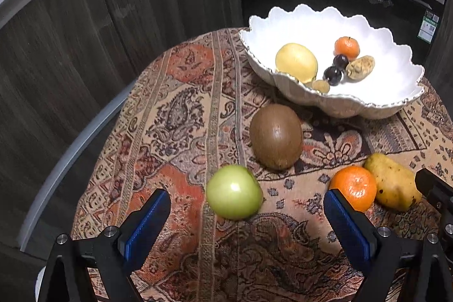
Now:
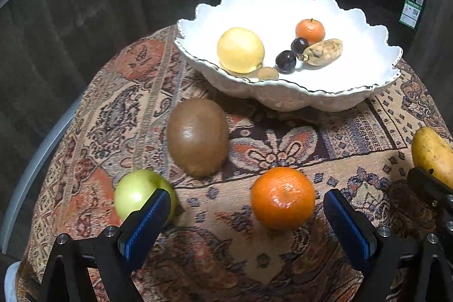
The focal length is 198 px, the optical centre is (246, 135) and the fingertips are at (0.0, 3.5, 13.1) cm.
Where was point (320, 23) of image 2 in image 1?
[356, 41]
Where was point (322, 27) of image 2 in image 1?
[358, 44]
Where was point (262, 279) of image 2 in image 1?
[333, 251]
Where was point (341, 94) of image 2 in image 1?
[386, 107]
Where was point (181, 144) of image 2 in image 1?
[273, 144]
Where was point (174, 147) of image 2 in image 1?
[266, 146]
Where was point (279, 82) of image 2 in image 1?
[347, 96]
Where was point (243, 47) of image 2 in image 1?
[302, 62]
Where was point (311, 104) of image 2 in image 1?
[360, 113]
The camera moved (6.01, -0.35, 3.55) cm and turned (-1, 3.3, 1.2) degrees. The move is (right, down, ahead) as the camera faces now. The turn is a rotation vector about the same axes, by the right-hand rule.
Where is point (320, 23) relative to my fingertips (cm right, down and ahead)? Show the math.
Match in image 1: (356, 41)
Lens distortion: too large to triangulate
Depth by eye ≈ 25.0 cm
Right of the camera ≈ 11.2 cm
Down from the camera ≈ -16.9 cm
Offset = (right, down, depth) - fingertips = (11.2, -16.9, 25.0) - (0.0, 3.5, 13.1) = (11.2, -20.4, 11.9) cm
Would closing now pinch that exact spot? no
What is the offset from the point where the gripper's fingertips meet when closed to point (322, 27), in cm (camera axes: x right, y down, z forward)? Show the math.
Match in image 1: (358, 44)
Lens distortion: too large to triangulate
Depth by eye ≈ 25.0 cm
Right of the camera ≈ 11.5 cm
Down from the camera ≈ -16.3 cm
Offset = (right, down, depth) - fingertips = (11.5, -16.3, 25.0) - (0.0, 3.5, 13.1) = (11.5, -19.8, 11.9) cm
Would closing now pinch that exact spot? no
